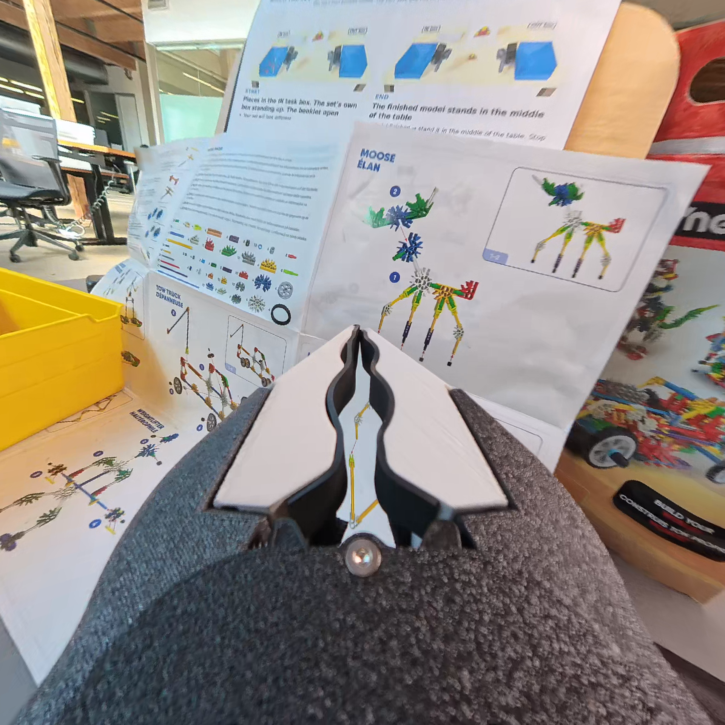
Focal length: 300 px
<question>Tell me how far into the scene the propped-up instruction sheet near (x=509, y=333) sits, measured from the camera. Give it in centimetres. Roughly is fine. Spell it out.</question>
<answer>eighteen centimetres</answer>
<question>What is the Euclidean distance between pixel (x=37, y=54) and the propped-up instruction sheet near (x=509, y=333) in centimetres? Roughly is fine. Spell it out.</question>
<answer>six hundred one centimetres</answer>
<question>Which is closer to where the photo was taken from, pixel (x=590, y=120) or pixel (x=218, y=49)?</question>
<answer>pixel (x=590, y=120)</answer>
